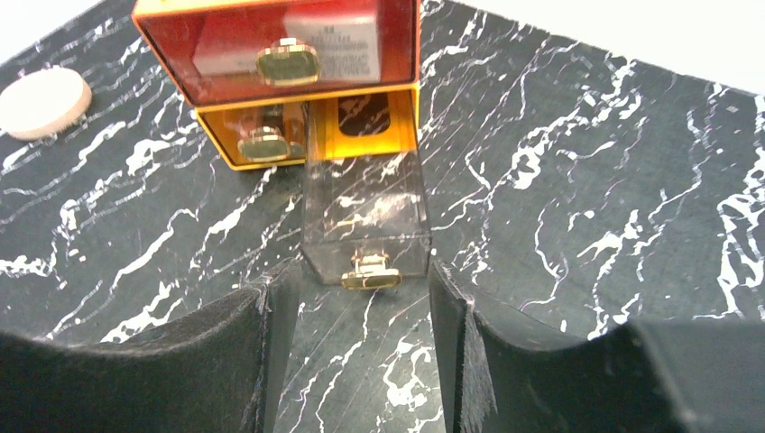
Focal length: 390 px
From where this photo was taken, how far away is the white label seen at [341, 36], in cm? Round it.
24 cm
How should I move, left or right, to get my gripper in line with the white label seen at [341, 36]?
left
